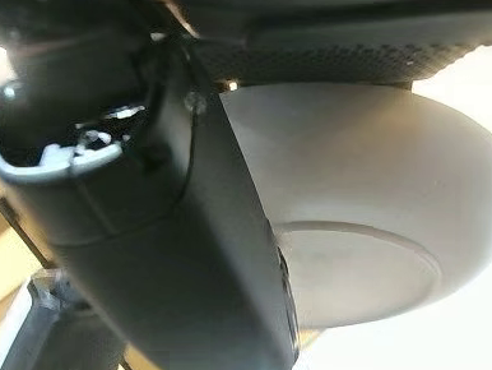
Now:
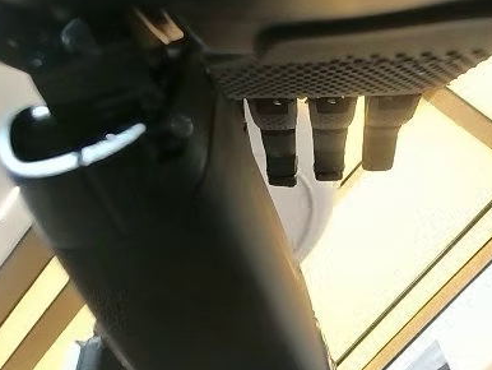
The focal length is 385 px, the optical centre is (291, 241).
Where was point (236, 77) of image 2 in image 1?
on the gripper
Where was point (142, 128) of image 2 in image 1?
moved
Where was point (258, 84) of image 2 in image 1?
on the gripper
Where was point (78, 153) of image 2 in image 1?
moved
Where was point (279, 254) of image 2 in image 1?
moved
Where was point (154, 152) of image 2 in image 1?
on the gripper
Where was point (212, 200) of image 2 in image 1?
on the gripper
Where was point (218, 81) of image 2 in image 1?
on the gripper
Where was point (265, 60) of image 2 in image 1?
on the gripper
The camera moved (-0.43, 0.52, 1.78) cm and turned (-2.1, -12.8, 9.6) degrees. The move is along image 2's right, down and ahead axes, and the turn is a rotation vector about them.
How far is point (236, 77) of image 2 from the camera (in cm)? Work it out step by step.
Same point in image 1: it moves with the camera, so can't triangulate
Depth by eye ≈ 6.8 cm
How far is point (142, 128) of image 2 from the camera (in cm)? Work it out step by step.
Same point in image 1: it moved, so can't triangulate
Depth by eye ≈ 5.3 cm
